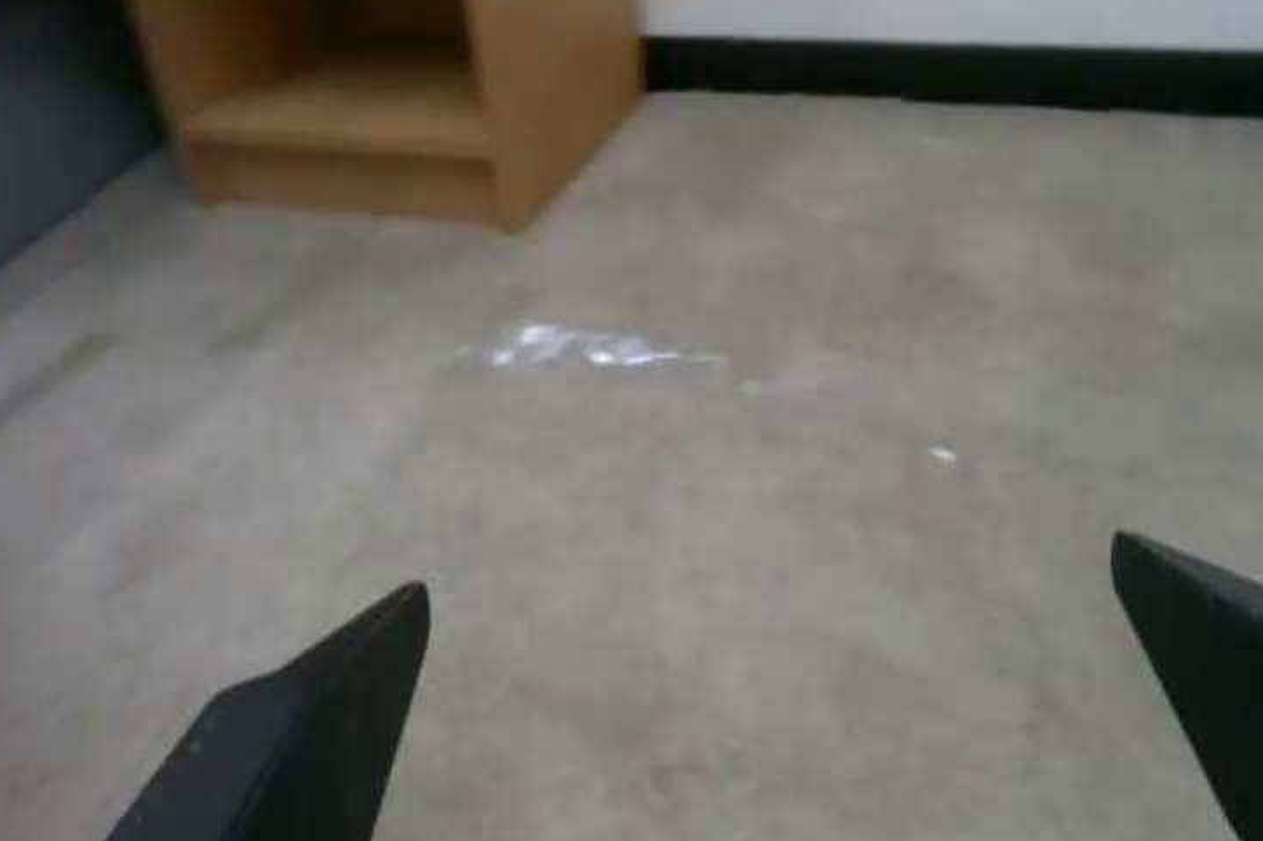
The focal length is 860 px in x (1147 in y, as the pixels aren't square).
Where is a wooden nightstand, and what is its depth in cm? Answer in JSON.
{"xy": [392, 44], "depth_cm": 101.2}
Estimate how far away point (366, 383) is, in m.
0.639
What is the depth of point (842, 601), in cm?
45.7
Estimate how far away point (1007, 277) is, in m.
0.668
